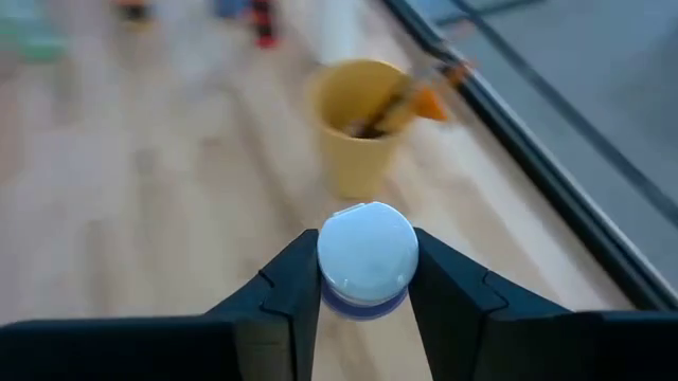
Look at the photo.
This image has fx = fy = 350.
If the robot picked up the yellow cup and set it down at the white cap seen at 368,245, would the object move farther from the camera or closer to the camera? closer
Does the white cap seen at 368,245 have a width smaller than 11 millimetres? Nope
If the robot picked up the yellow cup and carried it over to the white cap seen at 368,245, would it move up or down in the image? down
